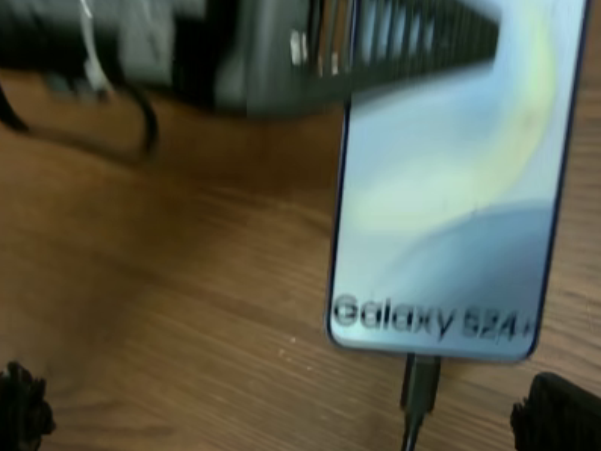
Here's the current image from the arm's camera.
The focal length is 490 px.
### Where along the depth axis is the point at x=179, y=214, counting from the camera?
[A] 35.9 centimetres
[B] 19.1 centimetres
[A] 35.9 centimetres

### For this image, determine the depth of the point at x=342, y=368.
[A] 29.9 centimetres
[B] 4.4 centimetres
[C] 15.8 centimetres
[D] 8.3 centimetres
[A] 29.9 centimetres

### I wonder if the point at x=31, y=357 is further away from the camera than the point at x=589, y=156.
[A] Yes
[B] No
[A] Yes

### Which of these two is further from the camera: the point at x=53, y=323, the point at x=246, y=359?
[A] the point at x=53, y=323
[B] the point at x=246, y=359
[A] the point at x=53, y=323

